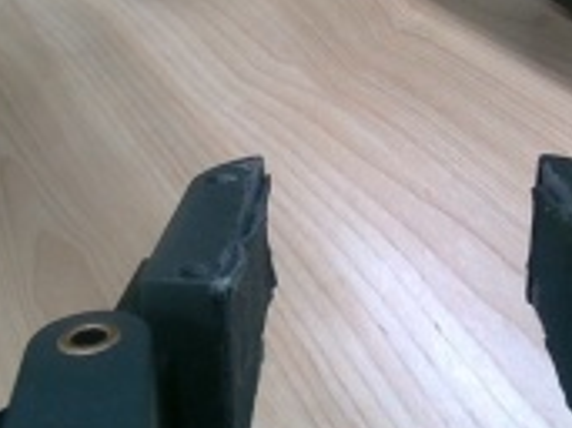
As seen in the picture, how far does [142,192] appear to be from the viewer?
305 millimetres

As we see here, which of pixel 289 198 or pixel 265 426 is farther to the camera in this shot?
pixel 289 198

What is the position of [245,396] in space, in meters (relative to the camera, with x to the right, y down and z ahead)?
(-0.004, 0.020, 0.081)

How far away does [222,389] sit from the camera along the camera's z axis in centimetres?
7.5

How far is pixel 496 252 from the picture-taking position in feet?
0.784

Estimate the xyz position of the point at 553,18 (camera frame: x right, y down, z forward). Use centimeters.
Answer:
(11.6, -8.4, 30.2)

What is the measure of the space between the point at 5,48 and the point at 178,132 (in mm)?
147

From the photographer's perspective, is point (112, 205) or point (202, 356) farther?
point (112, 205)

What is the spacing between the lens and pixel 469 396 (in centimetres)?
21.2

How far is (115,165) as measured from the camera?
32.0 cm

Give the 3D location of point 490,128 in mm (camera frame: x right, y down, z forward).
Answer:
(79, -33, 273)

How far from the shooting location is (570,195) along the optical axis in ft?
0.294

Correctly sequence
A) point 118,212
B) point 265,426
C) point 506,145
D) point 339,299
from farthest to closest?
point 118,212 → point 506,145 → point 339,299 → point 265,426

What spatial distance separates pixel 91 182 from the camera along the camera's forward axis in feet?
1.041

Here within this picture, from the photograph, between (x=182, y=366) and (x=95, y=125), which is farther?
(x=95, y=125)

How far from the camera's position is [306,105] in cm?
31.0

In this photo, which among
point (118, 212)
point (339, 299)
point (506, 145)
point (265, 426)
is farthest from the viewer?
point (118, 212)

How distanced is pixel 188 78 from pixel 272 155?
7.4 centimetres

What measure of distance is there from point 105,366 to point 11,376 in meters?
0.218

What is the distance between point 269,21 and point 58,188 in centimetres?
12.7

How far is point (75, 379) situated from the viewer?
0.066 metres

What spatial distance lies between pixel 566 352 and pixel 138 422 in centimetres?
5.7

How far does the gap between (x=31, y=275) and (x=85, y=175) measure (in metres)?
0.051
